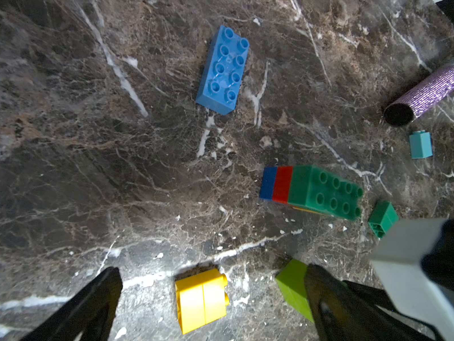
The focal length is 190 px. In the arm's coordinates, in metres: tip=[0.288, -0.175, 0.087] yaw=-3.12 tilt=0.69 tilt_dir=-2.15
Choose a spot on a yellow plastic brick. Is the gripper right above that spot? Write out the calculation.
Yellow plastic brick: at (201, 300)
Spot straight below the gripper: (173, 235)
Gap right in the picture ≈ 0.020 m
Gap up in the picture ≈ -0.046 m
Picture right, in the arm's axes = (cos(yaw), sin(yaw)) = (cos(-3.12), sin(-3.12)) = (-1.000, -0.022)
Picture up, in the arm's axes = (-sin(yaw), cos(yaw)) = (0.022, -1.000)
Move = gap right × picture right + gap up × picture up = 0.020 × (-1.000, -0.022) + (-0.046) × (0.022, -1.000) = (-0.021, 0.046) m
Target = tip + move = (0.288, -0.175) + (-0.021, 0.046) = (0.267, -0.129) m
Distance to move = √((-0.021)² + 0.046²) = 0.051 m
Lined up (within 0.02 m)? 0.051 ≥ 0.02, so no
